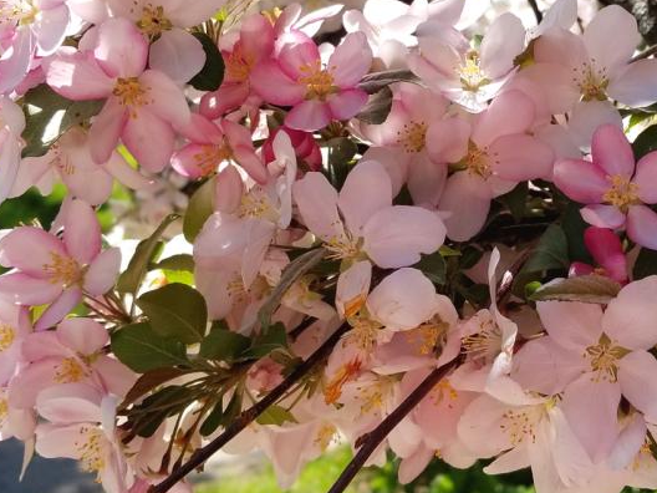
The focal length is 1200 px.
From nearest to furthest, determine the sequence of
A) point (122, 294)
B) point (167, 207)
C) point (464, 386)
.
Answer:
point (464, 386) < point (122, 294) < point (167, 207)

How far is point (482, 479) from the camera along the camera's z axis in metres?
3.25

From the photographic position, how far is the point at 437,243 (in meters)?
0.69

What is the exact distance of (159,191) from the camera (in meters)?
2.75

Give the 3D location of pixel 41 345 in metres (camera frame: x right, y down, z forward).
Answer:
(-0.18, 0.06, 0.79)

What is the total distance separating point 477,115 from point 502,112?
0.02m

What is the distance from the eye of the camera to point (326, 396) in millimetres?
747

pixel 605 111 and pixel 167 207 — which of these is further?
pixel 167 207

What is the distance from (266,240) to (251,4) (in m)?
0.16

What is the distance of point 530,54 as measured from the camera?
76cm

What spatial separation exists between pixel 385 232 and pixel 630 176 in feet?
0.49

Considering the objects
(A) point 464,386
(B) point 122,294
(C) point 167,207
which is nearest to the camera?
(A) point 464,386

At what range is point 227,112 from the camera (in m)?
0.81

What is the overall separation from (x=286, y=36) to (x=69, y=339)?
24 cm

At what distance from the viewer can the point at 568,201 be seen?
2.49 feet

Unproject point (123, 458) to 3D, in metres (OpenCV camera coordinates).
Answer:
(-0.12, 0.13, 0.76)

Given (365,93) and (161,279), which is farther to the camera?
(161,279)

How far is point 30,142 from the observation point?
2.40ft

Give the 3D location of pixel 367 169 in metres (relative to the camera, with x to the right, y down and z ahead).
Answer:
(0.02, -0.05, 0.71)

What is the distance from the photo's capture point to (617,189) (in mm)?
699

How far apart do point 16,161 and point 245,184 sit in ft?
0.48

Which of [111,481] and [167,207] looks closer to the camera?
[111,481]

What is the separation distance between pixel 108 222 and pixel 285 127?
5.22 meters
